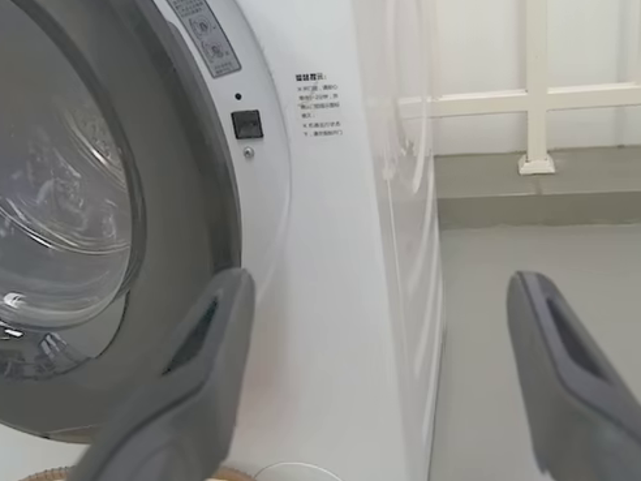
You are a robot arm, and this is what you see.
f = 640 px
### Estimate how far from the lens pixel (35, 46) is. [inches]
20.3 in, roughly.

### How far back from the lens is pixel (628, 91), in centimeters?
128.3 cm from the camera.

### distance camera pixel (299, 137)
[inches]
Approximately 18.8 in.

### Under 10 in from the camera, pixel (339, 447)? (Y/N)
N

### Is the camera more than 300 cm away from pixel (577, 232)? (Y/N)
N

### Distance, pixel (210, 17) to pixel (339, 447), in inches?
Looks like 15.6 in.

